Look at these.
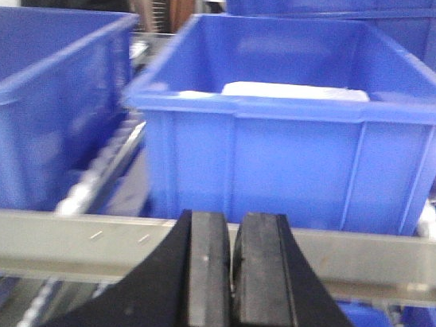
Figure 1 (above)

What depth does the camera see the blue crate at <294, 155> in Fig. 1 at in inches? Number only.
16.7
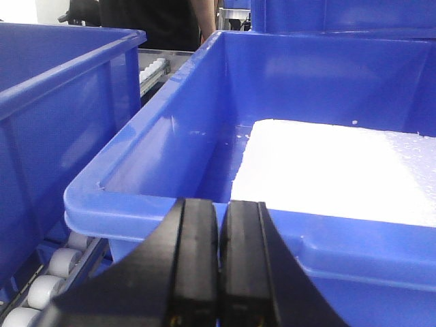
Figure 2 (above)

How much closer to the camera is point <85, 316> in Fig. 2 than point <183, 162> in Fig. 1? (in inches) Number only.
15.0
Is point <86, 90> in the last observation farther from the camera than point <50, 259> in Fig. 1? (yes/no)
no
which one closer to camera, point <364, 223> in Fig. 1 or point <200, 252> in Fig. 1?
point <200, 252> in Fig. 1
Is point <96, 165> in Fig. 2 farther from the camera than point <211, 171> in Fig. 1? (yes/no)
no
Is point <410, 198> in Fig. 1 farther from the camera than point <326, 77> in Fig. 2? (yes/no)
no
